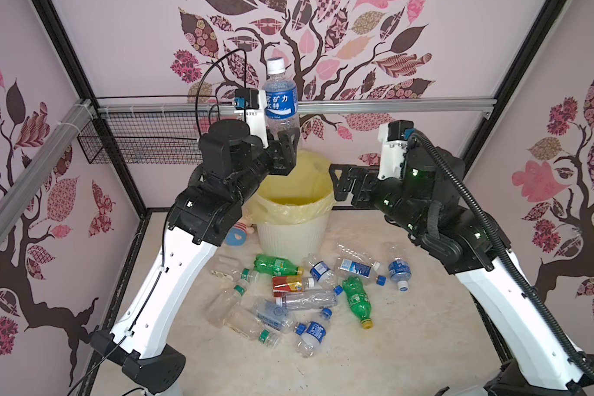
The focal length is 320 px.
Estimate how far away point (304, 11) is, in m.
0.77
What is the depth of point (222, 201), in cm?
44.3
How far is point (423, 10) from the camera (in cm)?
77.3
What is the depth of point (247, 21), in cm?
78.7
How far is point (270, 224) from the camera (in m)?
0.89
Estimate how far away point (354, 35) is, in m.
0.82
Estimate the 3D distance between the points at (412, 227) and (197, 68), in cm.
73.9
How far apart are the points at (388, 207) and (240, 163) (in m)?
0.24
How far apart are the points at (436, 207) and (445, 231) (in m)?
0.03
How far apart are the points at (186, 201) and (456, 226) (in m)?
0.36
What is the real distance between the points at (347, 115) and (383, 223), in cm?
59.3
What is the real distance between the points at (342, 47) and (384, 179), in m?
0.52
